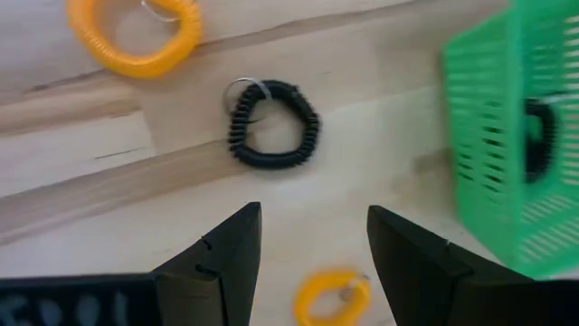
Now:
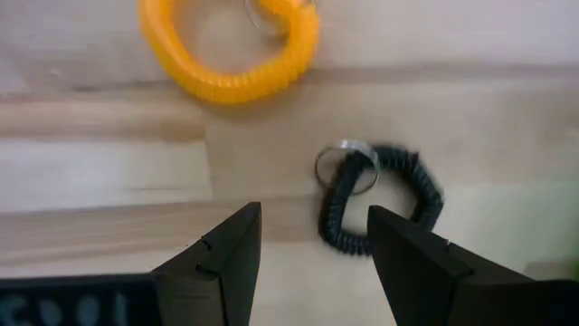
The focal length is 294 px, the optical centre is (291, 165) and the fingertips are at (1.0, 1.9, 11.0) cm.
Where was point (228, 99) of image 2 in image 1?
[148, 73]
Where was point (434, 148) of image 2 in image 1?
[308, 81]
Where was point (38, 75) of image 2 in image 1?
out of view
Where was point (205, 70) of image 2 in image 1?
[127, 55]
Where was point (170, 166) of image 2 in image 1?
[119, 135]
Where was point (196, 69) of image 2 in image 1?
[120, 55]
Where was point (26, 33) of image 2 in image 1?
out of view
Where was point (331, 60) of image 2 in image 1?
[217, 34]
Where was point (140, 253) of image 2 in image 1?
[114, 210]
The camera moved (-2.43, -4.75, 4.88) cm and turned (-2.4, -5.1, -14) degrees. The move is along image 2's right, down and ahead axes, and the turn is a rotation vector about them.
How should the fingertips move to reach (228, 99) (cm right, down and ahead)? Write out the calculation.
Match in image 1: (148, 73)
Lens distortion: small
Corrected for the turn = (148, 73) rotated by (2.4, 5.1, 14) degrees = (204, 35)
Disparity in y = 35 − 99 = -64 px
Pixels from centre = 35 − 165 = -130 px
Depth = (focal length × move down − pixels from centre × move ahead) ÷ disparity = (294 × (-4.75) − (-130) × 4.88) ÷ (-64) = (-1396.5 − (-634.4)) ÷ (-64) = -762.1 ÷ (-64) = 11.9 cm
Right of the camera = (x − centre x) × depth ÷ focal length = (228 − 291) × 11.9 ÷ 294 = -2.6 cm
Down from the camera = (y − centre y) × depth ÷ focal length = (99 − 165) × 11.9 ÷ 294 = -2.7 cm
Offset = (right, down, depth) − fingertips = (-2.6, -2.7, 11.9) − (1.0, 1.9, 11.0) = (-3.6, -4.6, 0.9) cm
Is that point where the fingertips would close? no
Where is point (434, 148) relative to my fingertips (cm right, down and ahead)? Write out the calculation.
Match in image 1: (308, 81)
Lens distortion: small
Corrected for the turn = (308, 81) rotated by (2.4, 5.1, 14) degrees = (357, 77)
Disparity in x = 357 − 434 = -77 px
Pixels from centre = 357 − 291 = 66 px
Depth = (focal length × move right − pixels from centre × move ahead) ÷ disparity = (294 × (-2.43) − 66 × 4.88) ÷ (-77) = (-714.42 − 322.08) ÷ (-77) = -1036.5 ÷ (-77) = 13.5 cm
Right of the camera = (x − centre x) × depth ÷ focal length = (434 − 291) × 13.5 ÷ 294 = 6.6 cm
Down from the camera = (y − centre y) × depth ÷ focal length = (148 − 165) × 13.5 ÷ 294 = -0.8 cm
Offset = (right, down, depth) − fingertips = (6.6, -0.8, 13.5) − (1.0, 1.9, 11.0) = (5.6, -2.7, 2.5) cm
Is that point where the fingertips would close? no
